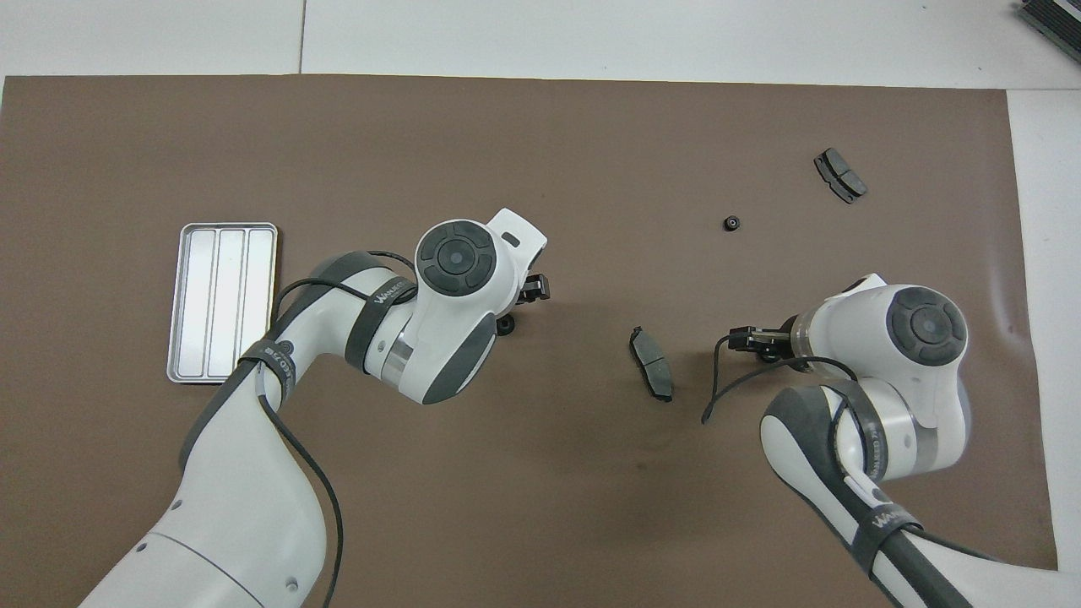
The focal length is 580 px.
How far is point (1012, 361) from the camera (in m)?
0.867
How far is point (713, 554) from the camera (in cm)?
83.2
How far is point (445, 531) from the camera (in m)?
0.830
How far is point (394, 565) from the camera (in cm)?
82.3
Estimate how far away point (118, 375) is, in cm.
85.4
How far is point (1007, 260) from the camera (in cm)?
89.2
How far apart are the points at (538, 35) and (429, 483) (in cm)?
72.6
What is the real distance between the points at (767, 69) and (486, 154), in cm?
47.8
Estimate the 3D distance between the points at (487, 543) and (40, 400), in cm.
69.1
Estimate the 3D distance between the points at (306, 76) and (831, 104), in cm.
84.1
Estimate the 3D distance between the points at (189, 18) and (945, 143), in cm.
124.0
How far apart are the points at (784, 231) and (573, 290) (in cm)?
34.2
